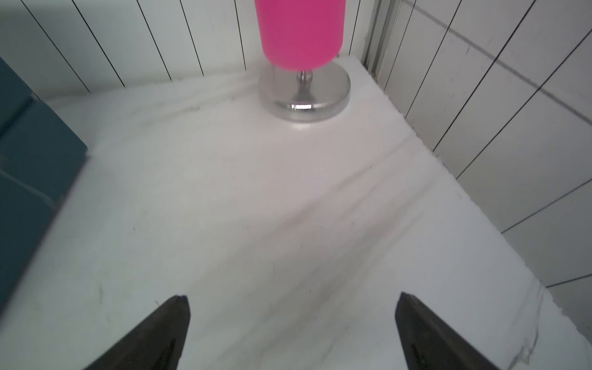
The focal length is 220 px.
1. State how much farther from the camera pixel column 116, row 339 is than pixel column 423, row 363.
8.7 centimeters
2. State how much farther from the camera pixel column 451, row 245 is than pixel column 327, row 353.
5.2 centimeters
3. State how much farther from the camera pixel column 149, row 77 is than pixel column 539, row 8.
17.8 centimeters
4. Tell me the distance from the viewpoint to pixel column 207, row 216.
23.0 centimeters
